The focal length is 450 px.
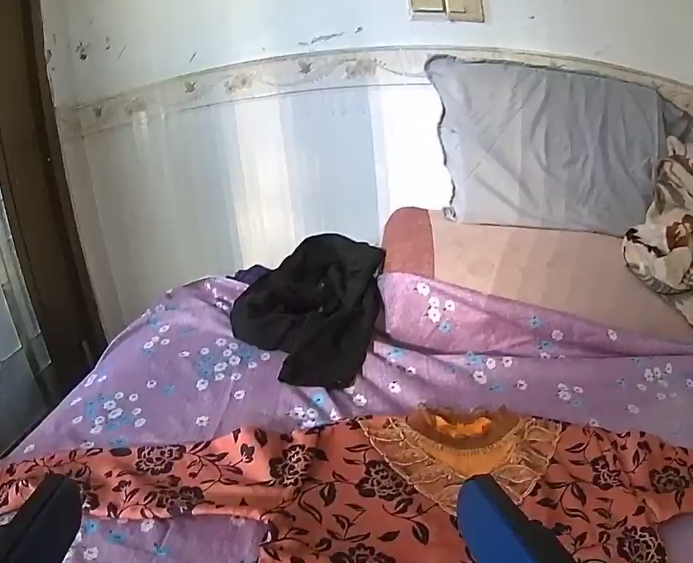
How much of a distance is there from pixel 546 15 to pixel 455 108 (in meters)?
0.381

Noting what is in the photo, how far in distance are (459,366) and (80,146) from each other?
1130mm

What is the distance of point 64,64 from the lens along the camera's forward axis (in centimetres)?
98.1

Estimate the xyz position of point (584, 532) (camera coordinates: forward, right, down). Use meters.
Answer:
(0.381, 0.276, 0.255)

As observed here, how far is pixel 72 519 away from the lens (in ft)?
0.271

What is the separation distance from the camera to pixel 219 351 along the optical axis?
2.536 ft

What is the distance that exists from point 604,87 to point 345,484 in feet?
3.135

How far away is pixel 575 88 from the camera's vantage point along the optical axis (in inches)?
32.09

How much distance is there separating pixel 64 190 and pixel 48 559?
1201mm

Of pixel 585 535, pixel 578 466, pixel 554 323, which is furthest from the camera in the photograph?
pixel 554 323

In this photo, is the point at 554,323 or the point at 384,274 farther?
the point at 384,274

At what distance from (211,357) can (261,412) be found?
0.185 meters

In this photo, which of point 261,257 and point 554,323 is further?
point 261,257

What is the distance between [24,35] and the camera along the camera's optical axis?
0.810 m

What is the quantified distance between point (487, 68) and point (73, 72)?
107.1 centimetres

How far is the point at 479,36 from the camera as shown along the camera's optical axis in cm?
88.5

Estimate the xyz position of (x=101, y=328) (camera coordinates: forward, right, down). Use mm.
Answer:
(1164, -718, 123)

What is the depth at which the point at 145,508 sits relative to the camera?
40.6 centimetres

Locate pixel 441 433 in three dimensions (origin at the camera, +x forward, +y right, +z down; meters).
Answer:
(0.559, 0.131, 0.197)

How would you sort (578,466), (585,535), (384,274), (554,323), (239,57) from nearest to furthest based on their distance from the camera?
(585,535)
(578,466)
(554,323)
(384,274)
(239,57)

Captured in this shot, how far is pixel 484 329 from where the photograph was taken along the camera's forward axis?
774 millimetres

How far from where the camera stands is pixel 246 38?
94.6 centimetres

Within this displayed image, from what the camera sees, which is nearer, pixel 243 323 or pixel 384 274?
pixel 243 323
